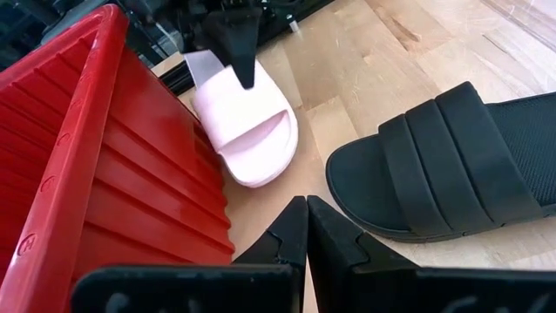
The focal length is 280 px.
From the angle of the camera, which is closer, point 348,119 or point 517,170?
point 517,170

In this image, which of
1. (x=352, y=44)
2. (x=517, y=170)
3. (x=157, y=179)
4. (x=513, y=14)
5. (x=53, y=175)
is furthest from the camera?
(x=352, y=44)

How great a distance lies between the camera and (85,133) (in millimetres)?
167

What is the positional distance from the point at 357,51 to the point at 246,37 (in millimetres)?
169

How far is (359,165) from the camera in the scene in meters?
0.266

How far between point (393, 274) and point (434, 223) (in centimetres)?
19.6

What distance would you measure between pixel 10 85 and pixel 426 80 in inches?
18.20

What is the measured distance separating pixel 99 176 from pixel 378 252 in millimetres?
177

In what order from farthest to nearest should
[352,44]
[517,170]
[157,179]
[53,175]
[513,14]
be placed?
[352,44] > [513,14] > [157,179] > [517,170] > [53,175]

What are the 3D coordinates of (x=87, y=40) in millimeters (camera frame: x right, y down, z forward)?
(-204, -124, 302)

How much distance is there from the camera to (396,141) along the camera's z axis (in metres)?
0.227

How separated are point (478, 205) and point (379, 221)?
0.073 meters

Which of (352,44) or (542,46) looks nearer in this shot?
(542,46)

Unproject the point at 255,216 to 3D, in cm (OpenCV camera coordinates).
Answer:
(-2.6, 7.0, 32.7)

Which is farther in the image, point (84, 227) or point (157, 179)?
point (157, 179)

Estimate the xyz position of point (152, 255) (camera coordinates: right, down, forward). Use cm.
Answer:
(-8.5, 6.8, 19.1)

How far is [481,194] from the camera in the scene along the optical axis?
0.184m

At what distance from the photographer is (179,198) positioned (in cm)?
25.9

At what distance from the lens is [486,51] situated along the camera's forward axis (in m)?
0.292

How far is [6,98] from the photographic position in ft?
1.065

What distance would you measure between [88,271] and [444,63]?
36.5 cm

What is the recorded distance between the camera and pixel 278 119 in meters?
0.322

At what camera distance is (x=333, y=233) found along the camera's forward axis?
0.073 meters
